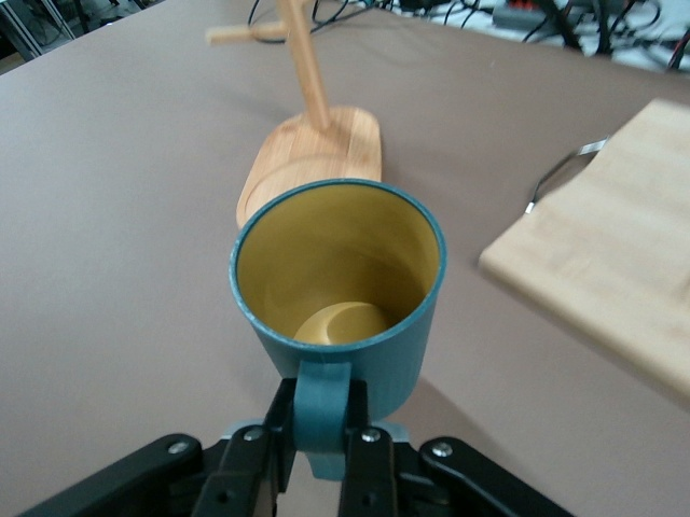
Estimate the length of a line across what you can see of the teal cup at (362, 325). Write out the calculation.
Physical span ≈ 10.8 cm
Edge pixels: (305, 185), (396, 408)
Span in the image = √((396 − 305)² + (408 − 185)²) = 241 px
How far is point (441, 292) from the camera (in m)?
0.306
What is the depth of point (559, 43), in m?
0.511
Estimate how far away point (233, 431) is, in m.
0.126
